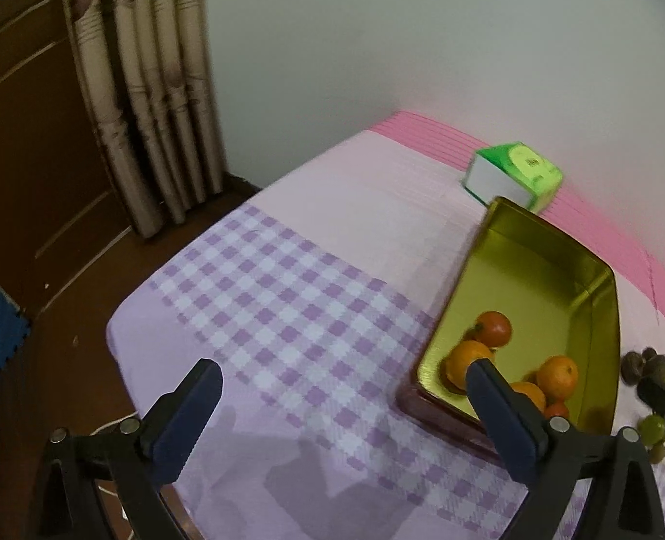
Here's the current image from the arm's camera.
Q1. Please tell me the depth of the spot at column 347, row 284 as seen from the camera. [centimeters] Just the number.
A1. 25.8

Q2. What is the distance between the spot at column 370, row 207 and the spot at column 192, row 481, measured point to point, in centimeters? Just the number.
A2. 30.9

Q3. Find the distance between the spot at column 387, row 27 and the camera. [centimeters] Just the number.
A3. 41.8

Q4. How much is the distance from the spot at column 203, row 409 to the spot at column 347, row 284, in centimeters? Just the number.
A4. 18.4

Q5. Of the spot at column 570, row 370 and the spot at column 370, row 207, which sits deeper in the scene?
A5. spot at column 370, row 207

